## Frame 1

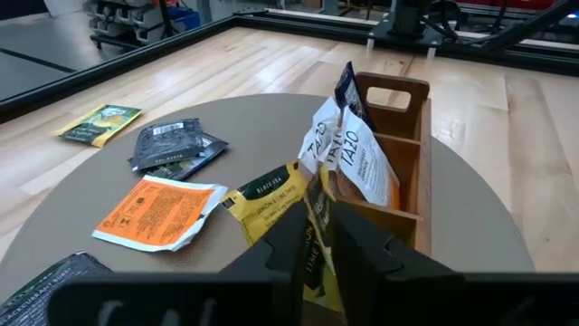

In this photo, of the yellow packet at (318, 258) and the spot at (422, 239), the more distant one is the spot at (422, 239).
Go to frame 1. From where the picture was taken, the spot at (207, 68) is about 46.4 cm away.
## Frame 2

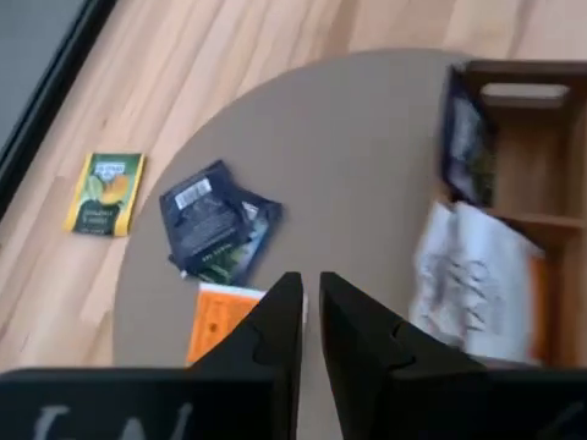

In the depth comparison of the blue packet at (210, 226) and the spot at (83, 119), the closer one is the blue packet at (210, 226).
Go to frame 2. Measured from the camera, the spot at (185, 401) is 3.4 cm away.
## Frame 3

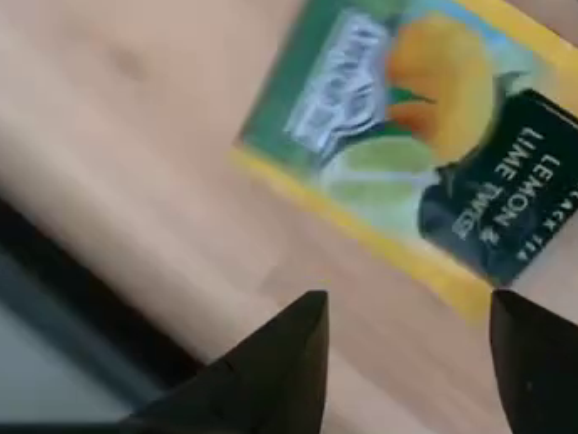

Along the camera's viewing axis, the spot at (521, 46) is 10.5 cm out.
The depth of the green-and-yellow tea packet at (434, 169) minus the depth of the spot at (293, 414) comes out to 4.8 cm.
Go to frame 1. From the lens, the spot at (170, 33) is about 281.0 cm away.
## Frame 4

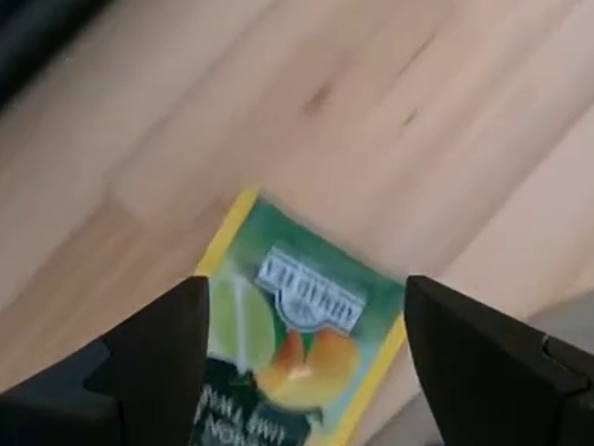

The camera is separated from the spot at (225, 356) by 14.4 cm.
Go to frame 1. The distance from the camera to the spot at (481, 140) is 31.1 cm.
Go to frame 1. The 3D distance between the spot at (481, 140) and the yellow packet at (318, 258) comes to 28.1 cm.
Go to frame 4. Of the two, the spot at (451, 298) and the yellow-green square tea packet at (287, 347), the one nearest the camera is the spot at (451, 298).
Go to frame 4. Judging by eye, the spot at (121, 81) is 14.5 cm from the camera.
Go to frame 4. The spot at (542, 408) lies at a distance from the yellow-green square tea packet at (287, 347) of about 8.9 cm.
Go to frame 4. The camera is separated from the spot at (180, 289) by 9.6 cm.
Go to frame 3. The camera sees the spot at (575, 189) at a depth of 11.2 cm.
